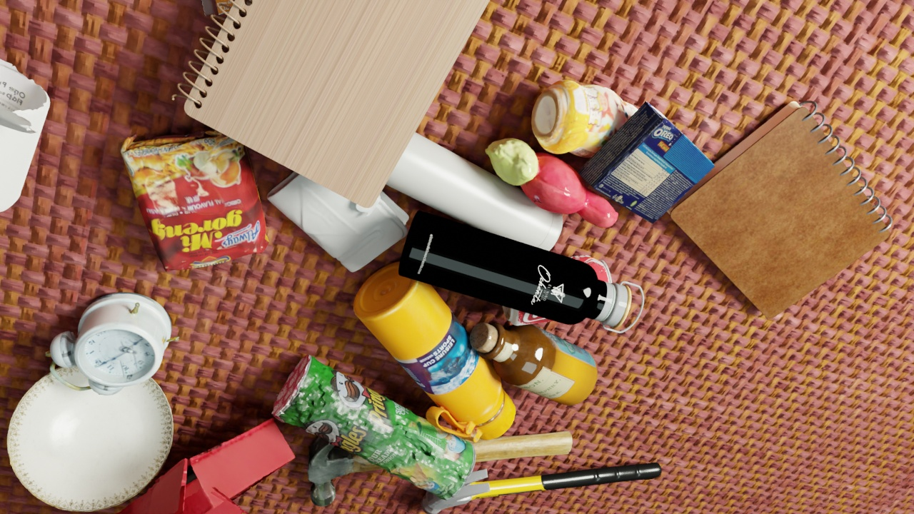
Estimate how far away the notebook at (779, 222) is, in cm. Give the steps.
Edges: (718, 269), (854, 160)
True size parallel to the image plane ≈ 18.5 cm
Apparent size = √((854 − 718)² + (269 − 160)²) = 174 px
Focal length ≈ 660 px
Distance from the camera = focal length × true size ÷ apparent size = 660 × 18.5 ÷ 174 = 70.2 cm
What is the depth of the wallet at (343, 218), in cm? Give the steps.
Edges: (293, 173), (383, 252)
True size parallel to the image plane ≈ 11.1 cm
Apparent size = √((383 − 293)² + (252 − 173)²) = 120 px
Distance from the camera = focal length × true size ÷ apparent size = 660 × 11.1 ÷ 120 = 61.0 cm
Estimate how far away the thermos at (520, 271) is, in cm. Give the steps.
Edges: (405, 240), (641, 311)
True size parallel to the image plane ≈ 22.7 cm
Apparent size = √((641 − 405)² + (311 − 240)²) = 246 px
Distance from the camera = focal length × true size ÷ apparent size = 660 × 22.7 ÷ 246 = 60.9 cm
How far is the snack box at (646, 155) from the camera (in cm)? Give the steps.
Edges: (676, 127), (607, 198)
True size parallel to the image plane ≈ 9.0 cm
Apparent size = √((676 − 607)² + (198 − 127)²) = 99 px
Distance from the camera = focal length × true size ÷ apparent size = 660 × 9.0 ÷ 99 = 60.0 cm
